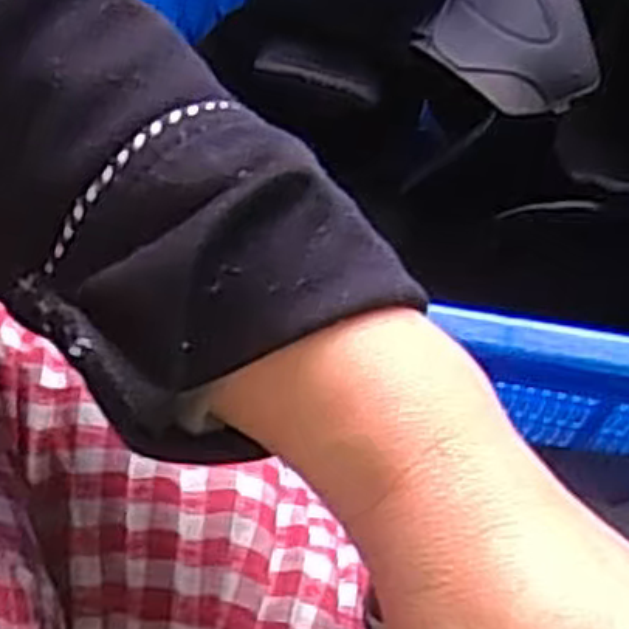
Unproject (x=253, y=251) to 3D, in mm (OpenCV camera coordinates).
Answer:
(-15, -15, 260)

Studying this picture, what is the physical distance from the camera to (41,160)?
27.3 cm

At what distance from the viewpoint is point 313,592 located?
1.152 ft

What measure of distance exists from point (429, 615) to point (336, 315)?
7.0cm

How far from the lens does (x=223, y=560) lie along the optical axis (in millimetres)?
348

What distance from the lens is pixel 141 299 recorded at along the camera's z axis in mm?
258

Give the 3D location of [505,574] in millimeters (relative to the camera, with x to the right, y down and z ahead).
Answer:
(40, 55, 236)

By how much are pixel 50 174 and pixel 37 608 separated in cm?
11.5

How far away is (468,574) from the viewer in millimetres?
238

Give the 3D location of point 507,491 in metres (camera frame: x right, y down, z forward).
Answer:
(0.043, 0.040, 0.249)

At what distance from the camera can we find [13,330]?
396 millimetres

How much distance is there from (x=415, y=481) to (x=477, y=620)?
33 millimetres

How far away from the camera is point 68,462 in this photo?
0.359 m

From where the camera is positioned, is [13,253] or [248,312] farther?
[13,253]

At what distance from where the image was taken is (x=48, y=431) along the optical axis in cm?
36.7

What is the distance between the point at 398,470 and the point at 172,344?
5.9 cm

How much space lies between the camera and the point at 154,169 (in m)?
0.268

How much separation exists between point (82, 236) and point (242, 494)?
4.84 inches

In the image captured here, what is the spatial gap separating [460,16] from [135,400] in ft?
1.723
